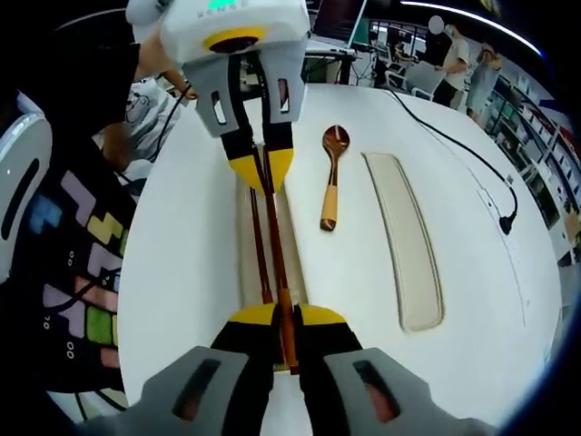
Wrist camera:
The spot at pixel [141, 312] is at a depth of 0.130 metres.
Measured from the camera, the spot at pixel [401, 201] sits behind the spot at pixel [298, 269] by 0.043 metres.
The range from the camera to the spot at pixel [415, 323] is 0.126 metres.
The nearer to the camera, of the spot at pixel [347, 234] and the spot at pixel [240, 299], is the spot at pixel [240, 299].
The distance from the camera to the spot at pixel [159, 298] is 0.141 metres.
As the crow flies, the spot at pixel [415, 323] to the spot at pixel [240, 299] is 0.160 metres.
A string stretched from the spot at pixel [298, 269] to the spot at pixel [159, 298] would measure 0.138 metres.
